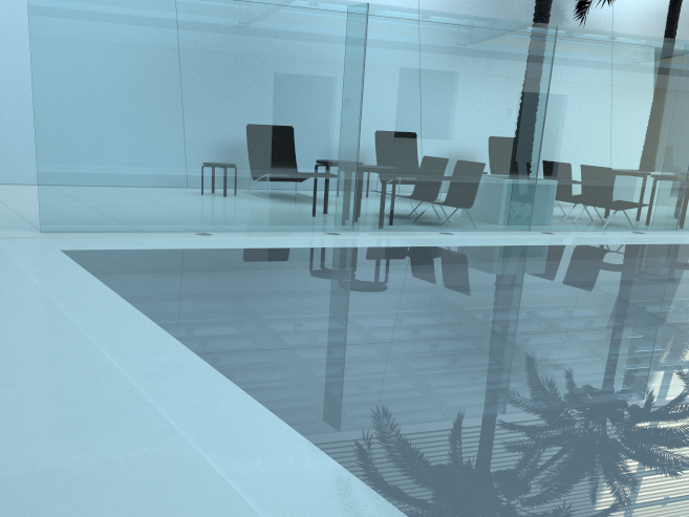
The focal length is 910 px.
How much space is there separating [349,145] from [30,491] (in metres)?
9.03

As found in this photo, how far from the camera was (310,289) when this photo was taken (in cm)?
821

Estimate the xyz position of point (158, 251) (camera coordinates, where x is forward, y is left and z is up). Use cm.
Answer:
(991, 197, 7)

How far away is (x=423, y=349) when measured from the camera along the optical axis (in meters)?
6.25

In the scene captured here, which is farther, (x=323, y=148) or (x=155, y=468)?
(x=323, y=148)

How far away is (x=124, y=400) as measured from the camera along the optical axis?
4.58m

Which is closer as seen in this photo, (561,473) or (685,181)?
(561,473)

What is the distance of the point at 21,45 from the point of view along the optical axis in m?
16.2

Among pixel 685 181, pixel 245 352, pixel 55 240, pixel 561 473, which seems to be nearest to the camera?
pixel 561 473

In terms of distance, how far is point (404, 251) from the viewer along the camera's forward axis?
1106 cm

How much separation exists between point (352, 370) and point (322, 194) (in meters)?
6.53

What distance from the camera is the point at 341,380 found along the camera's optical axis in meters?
5.37

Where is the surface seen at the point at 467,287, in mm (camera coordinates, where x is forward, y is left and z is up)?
(8812, -1152, -281)

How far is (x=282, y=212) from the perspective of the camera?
1174cm

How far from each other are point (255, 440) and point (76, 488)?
0.99 meters

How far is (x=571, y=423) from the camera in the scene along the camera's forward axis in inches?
190

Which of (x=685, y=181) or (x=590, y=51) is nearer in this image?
(x=590, y=51)

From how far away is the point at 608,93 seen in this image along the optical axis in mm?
13761

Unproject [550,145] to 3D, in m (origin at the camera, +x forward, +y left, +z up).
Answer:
(13.45, -2.83, 1.50)

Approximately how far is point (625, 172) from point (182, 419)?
36.4 ft

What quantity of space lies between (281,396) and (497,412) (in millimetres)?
1177

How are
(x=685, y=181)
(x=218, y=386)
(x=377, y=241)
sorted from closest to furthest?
(x=218, y=386), (x=377, y=241), (x=685, y=181)

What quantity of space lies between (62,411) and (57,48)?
6811mm
